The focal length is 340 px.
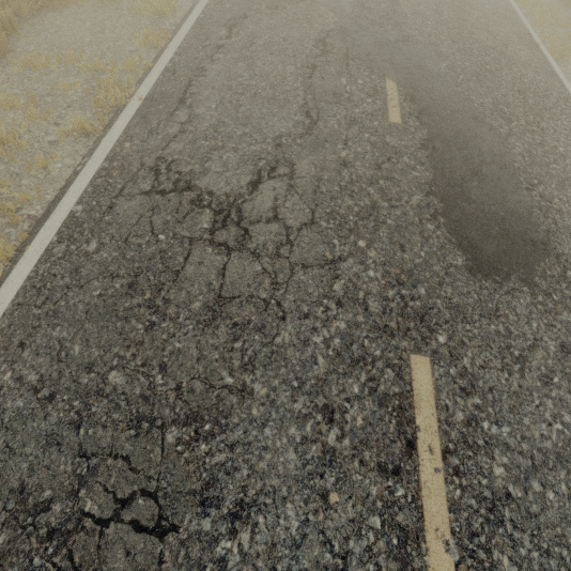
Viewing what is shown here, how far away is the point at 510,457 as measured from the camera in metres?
2.64

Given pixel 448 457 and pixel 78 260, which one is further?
pixel 78 260

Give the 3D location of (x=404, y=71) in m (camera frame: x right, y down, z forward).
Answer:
(2.05, -3.68, 5.59)

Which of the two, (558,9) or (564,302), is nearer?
(564,302)

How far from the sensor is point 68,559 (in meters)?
2.18

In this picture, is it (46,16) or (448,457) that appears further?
(46,16)

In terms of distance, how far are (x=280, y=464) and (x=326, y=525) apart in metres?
0.46

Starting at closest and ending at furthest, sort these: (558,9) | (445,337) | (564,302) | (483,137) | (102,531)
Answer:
(102,531)
(445,337)
(564,302)
(483,137)
(558,9)

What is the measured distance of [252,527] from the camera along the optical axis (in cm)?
230

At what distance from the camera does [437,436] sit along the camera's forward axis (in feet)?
8.72

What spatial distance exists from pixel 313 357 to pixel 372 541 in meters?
1.25

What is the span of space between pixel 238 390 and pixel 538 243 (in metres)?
3.71

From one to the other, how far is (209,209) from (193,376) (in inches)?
70.5

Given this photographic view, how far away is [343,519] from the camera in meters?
2.36

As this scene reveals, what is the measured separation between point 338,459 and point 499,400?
4.81 feet

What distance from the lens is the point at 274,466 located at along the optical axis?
8.13 feet

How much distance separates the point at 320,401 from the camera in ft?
8.93

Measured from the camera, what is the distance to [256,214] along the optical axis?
366 cm

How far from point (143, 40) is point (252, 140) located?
3.48 metres

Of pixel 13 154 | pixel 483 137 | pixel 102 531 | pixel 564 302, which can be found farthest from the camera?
pixel 483 137

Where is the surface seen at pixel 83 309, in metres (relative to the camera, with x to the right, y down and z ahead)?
(-1.72, 0.20, 3.01)

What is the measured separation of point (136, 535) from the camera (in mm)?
2253

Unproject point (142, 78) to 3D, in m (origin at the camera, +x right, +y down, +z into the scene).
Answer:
(-2.12, -3.10, 5.00)
